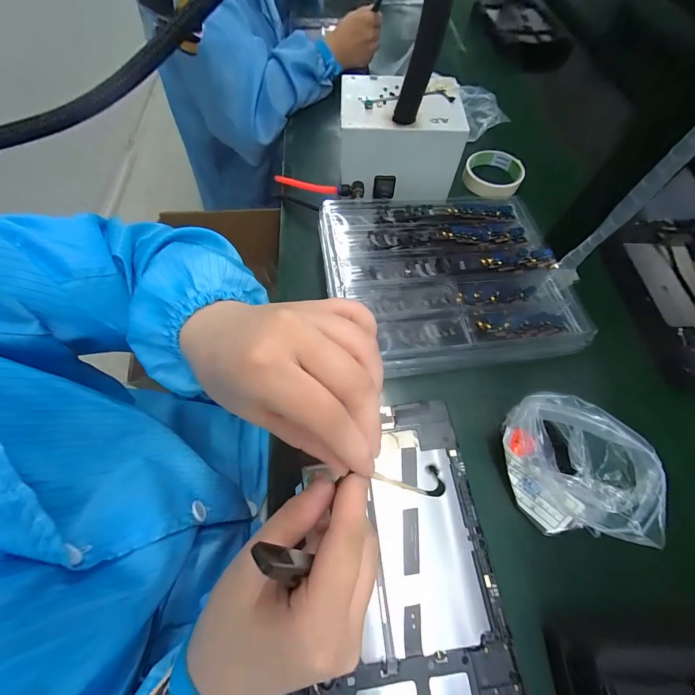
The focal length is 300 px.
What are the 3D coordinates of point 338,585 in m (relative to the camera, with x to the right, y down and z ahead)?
(-0.004, 0.099, 0.126)

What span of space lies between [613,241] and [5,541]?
0.676 metres

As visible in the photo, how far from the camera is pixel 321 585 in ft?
0.412

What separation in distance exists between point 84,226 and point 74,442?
16.8cm

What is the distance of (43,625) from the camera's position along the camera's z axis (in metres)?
0.154

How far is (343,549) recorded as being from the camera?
0.131m

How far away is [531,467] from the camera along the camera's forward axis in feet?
0.882

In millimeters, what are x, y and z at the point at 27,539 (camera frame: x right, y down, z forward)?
(-169, 101, 160)

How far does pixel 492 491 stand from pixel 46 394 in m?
0.363

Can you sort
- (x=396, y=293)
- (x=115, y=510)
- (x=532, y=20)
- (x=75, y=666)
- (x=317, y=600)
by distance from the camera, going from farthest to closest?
(x=532, y=20) > (x=396, y=293) > (x=115, y=510) > (x=75, y=666) > (x=317, y=600)

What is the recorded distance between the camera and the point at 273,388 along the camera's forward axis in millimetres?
124

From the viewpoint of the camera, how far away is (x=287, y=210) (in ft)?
1.508

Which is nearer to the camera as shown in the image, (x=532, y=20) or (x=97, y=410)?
(x=97, y=410)

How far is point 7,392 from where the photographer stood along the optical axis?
0.589 feet

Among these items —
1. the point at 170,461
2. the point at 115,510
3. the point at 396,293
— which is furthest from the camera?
the point at 396,293

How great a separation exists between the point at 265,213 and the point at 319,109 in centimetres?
23.3

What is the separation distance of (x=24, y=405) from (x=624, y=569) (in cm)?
45.4

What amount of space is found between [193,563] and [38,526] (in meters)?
0.180

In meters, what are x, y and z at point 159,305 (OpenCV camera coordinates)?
(-0.119, -0.027, 0.192)

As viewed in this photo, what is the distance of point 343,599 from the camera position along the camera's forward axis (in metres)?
0.124

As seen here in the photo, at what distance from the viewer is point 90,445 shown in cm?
22.1

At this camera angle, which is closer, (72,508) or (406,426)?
(72,508)
